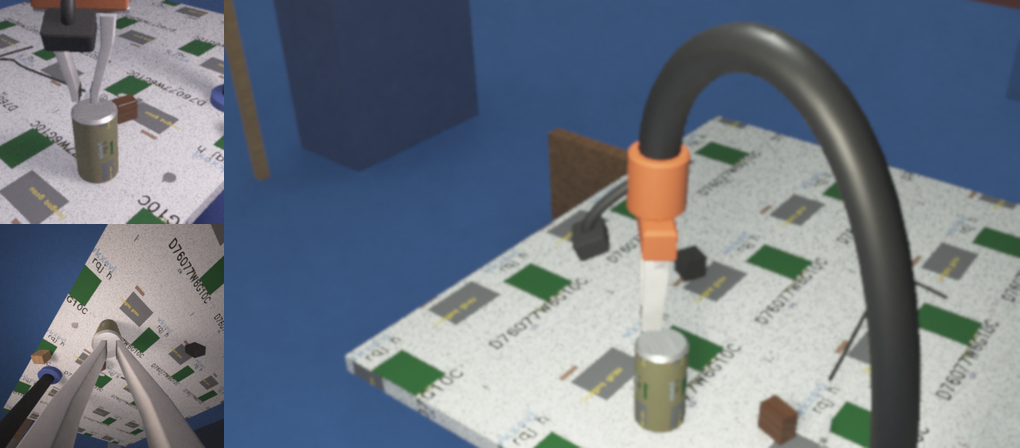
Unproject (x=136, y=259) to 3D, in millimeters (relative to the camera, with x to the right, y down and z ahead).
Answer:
(63, -198, 200)

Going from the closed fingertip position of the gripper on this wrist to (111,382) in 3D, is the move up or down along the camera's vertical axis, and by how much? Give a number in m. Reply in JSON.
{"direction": "down", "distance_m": 0.206}

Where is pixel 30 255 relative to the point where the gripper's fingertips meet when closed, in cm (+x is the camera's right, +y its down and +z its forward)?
(-84.1, -84.2, 66.7)

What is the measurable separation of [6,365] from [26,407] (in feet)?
6.316

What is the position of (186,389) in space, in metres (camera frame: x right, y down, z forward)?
(0.395, 0.281, 0.409)

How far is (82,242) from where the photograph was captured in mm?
767

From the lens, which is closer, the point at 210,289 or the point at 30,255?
the point at 210,289

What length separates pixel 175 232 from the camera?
0.183 metres

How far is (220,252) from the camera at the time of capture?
0.652 feet

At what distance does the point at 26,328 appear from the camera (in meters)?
1.084

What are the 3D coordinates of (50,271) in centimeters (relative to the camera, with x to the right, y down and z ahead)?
(-67.0, -70.9, 84.7)

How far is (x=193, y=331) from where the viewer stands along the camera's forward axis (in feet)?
0.927

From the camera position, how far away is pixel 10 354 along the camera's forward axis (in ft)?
4.056

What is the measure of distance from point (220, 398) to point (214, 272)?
684 mm

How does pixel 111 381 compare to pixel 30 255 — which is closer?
pixel 111 381

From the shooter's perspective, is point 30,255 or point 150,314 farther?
point 30,255

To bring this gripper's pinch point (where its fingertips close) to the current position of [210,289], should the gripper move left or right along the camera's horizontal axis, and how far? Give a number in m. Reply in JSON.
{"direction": "right", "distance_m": 0.295}

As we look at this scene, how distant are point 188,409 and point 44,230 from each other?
1.850m

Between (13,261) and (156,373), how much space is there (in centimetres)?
162.4

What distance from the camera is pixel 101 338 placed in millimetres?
150

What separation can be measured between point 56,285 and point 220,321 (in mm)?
1318

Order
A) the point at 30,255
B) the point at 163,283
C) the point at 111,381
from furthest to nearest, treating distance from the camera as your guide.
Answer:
1. the point at 30,255
2. the point at 111,381
3. the point at 163,283

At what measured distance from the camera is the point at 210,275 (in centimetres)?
21.8

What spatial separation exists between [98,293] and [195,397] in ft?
2.424

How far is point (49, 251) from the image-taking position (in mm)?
785

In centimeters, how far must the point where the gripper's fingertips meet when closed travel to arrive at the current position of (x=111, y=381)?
31.8

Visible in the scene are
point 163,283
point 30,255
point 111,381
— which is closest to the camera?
point 163,283
